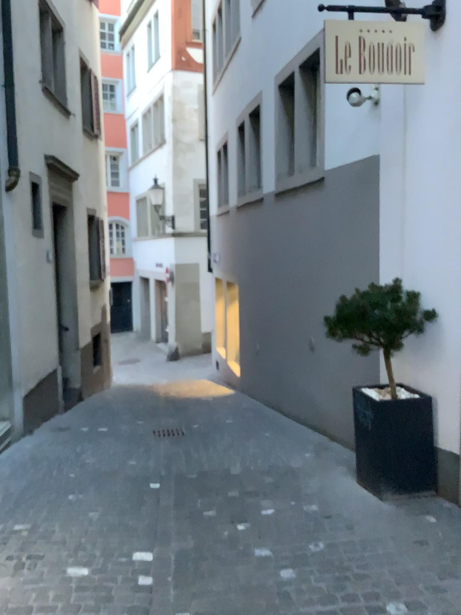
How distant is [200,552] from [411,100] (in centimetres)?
342

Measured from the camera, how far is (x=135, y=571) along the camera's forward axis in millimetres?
3062

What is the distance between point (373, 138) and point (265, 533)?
2.91 meters

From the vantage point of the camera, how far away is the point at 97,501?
421cm

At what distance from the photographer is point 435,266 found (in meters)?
4.05

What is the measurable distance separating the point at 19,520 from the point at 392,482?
253cm

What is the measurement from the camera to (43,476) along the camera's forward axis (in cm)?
476

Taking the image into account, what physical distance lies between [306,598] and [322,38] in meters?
3.33

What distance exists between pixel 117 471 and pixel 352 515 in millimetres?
2120

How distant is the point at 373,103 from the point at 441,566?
290 centimetres

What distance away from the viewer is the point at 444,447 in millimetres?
4027

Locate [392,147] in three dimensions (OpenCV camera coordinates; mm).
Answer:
(1259, -1245, 4507)

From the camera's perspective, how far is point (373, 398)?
4290 millimetres

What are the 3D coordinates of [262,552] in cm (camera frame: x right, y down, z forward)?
(18, 137, 326)

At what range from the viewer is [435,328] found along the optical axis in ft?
13.3

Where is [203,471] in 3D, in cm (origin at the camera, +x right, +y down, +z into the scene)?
(-23, 141, 499)

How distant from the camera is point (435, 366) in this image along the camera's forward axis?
4.09 meters

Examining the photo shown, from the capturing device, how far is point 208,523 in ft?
12.4
